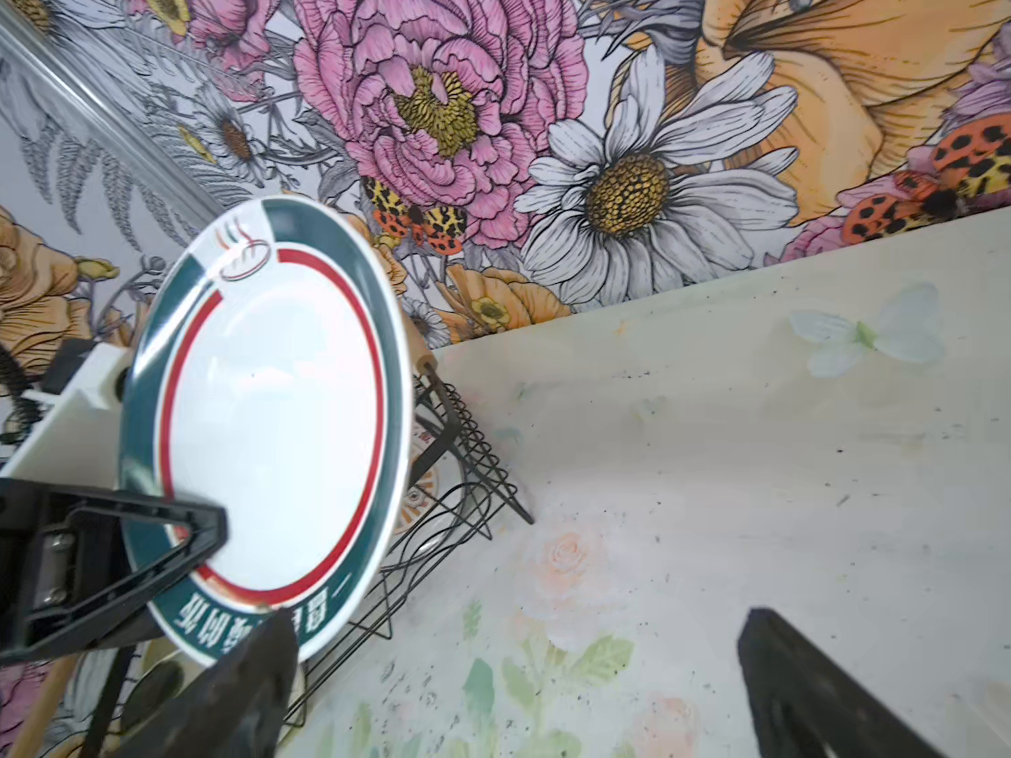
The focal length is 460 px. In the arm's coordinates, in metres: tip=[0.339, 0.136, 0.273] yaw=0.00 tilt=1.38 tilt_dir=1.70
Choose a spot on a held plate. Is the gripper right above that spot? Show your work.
Held plate: at (275, 430)
Spot straight below the gripper: below the picture
Gap right in the picture ≈ -0.114 m
Gap up in the picture ≈ 0.102 m
Picture right, in the arm's axes = (cos(yaw), sin(yaw)) = (cos(0.00), sin(0.00)) = (1.000, 0.000)
Picture up, in the arm's axes = (-sin(yaw), cos(yaw)) = (0.000, 1.000)
Move = gap right × picture right + gap up × picture up = -0.114 × (1.000, 0.000) + 0.102 × (0.000, 1.000) = (-0.114, 0.102) m
Goal = tip + move = (0.339, 0.136) + (-0.114, 0.102) = (0.225, 0.238) m
Length of the move = √((-0.114)² + 0.102²) = 0.153 m
Lined up (within 0.02 m)? 0.153 ≥ 0.02, so no
